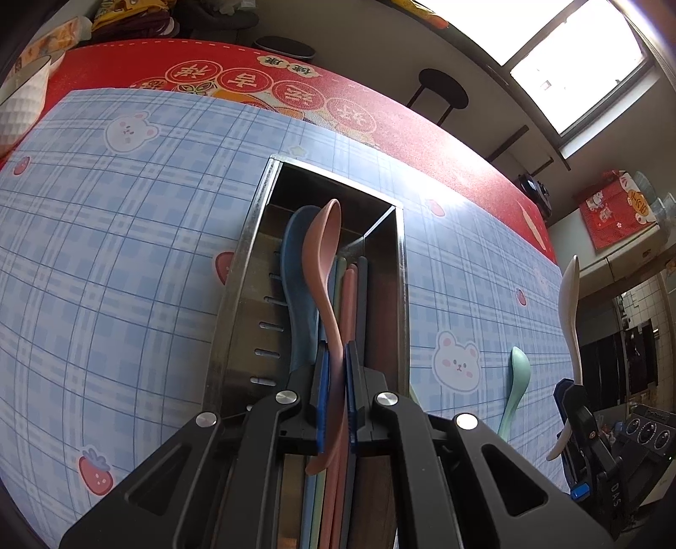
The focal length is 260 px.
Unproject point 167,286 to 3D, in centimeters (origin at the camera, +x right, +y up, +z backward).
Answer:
(-9.6, -0.3, -12.7)

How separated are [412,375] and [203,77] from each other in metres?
0.381

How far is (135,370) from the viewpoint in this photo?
0.331 ft

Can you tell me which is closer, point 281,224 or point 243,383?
point 243,383

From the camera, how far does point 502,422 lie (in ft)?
0.633

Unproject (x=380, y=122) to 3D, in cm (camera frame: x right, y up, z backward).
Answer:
(6.1, 21.9, -30.9)

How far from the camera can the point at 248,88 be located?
0.748 ft

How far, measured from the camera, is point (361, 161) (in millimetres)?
245

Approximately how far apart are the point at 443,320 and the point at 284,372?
14.1cm

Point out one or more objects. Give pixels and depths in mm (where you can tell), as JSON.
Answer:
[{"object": "blue checked cloth", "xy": [126, 254], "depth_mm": 120}, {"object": "open steel utensil box", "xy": [237, 291], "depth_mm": 105}, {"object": "dark blue spoon", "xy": [298, 271]}, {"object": "red mat", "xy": [380, 110], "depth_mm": 329}, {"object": "pink spoon", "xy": [325, 271], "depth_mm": 130}]

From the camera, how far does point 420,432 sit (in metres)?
0.063

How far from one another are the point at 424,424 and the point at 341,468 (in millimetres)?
87

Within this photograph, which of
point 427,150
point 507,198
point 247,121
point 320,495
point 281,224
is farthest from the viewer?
point 507,198

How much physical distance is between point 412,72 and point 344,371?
119.6cm

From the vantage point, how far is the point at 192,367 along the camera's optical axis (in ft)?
0.384

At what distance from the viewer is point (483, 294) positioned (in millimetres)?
251

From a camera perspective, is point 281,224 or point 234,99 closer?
point 281,224

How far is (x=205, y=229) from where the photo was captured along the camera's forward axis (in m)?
0.150
